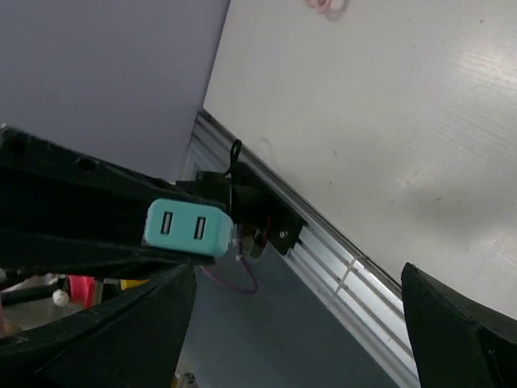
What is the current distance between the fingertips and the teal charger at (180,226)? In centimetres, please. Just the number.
8.6
